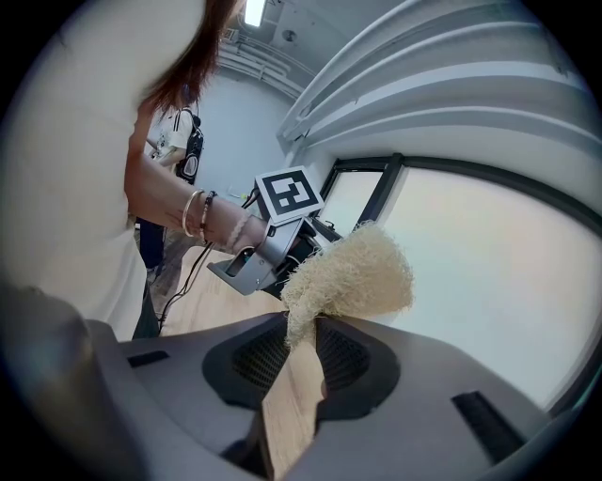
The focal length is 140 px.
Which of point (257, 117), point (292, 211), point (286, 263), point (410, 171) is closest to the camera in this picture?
point (292, 211)

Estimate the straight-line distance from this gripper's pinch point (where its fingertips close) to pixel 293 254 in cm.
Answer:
7.2

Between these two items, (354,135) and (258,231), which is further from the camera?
(354,135)

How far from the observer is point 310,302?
98 millimetres

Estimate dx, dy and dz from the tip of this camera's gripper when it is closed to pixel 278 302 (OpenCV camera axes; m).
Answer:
(-0.072, 0.154, 0.352)

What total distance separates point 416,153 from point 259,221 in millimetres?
1231

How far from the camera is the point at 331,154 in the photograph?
1.702 m

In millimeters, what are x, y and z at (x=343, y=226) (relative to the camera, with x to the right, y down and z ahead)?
(411, -141, 1367)

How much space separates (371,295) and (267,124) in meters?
2.793

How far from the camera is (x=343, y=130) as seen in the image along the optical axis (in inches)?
49.09

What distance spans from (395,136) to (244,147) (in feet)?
7.114

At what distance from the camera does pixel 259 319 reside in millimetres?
87

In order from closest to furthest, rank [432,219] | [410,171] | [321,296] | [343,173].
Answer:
[321,296]
[432,219]
[410,171]
[343,173]

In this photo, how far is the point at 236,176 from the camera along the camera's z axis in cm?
210.9

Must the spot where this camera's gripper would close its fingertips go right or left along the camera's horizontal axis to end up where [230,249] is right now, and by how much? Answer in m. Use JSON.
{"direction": "left", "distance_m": 0.081}

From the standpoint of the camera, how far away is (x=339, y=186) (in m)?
1.636

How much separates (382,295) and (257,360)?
0.319ft

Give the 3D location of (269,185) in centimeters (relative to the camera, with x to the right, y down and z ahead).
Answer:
(-3.7, -6.3, 15.2)

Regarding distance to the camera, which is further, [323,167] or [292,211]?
[323,167]

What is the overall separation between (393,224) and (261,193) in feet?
3.518

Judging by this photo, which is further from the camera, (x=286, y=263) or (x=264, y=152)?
(x=264, y=152)

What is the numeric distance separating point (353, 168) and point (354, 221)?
2.130 ft

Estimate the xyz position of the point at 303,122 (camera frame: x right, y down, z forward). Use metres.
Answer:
(0.016, -1.485, 1.478)

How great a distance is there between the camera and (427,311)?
0.576m

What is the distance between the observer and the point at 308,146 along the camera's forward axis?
2031 mm

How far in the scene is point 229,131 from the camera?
5.966 ft

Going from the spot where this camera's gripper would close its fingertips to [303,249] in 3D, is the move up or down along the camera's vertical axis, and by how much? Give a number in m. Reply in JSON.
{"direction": "up", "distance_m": 0.043}
